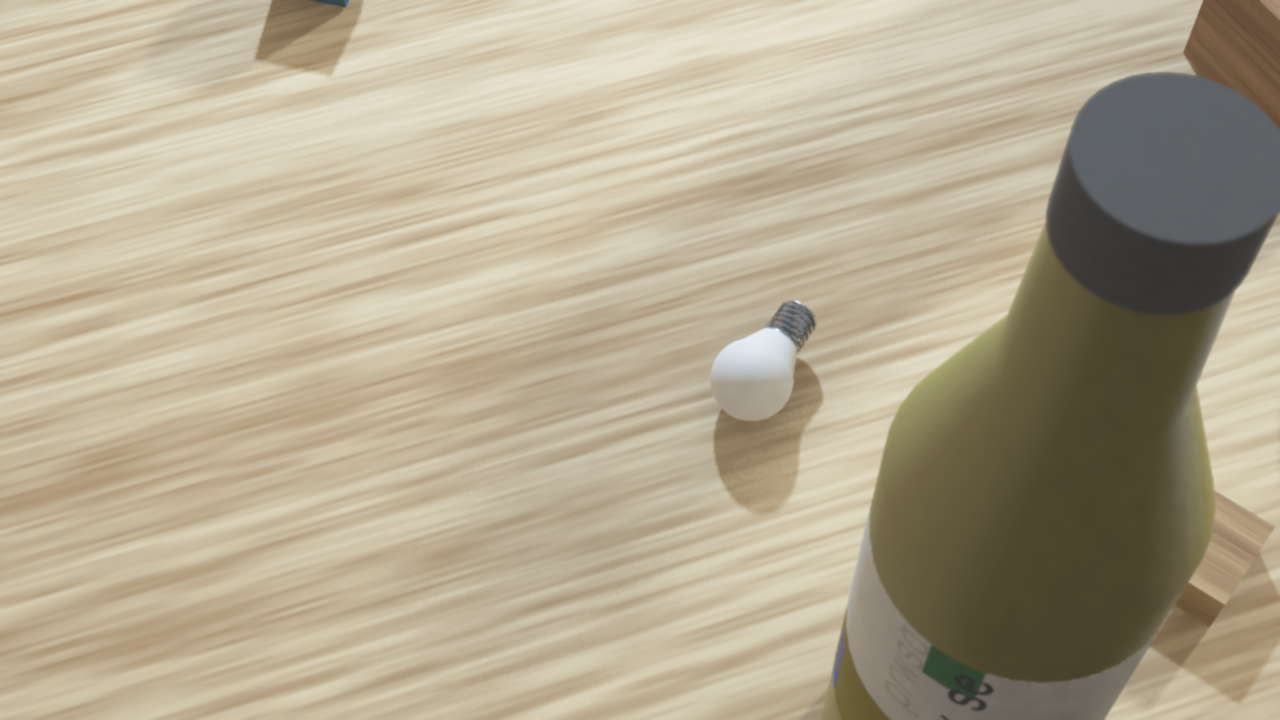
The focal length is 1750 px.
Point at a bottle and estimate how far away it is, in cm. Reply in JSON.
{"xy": [1066, 431], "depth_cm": 27.4}
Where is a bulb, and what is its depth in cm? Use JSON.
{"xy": [762, 365], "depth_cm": 46.7}
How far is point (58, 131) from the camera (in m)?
0.540
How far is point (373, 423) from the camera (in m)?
0.484
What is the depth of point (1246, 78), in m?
0.533
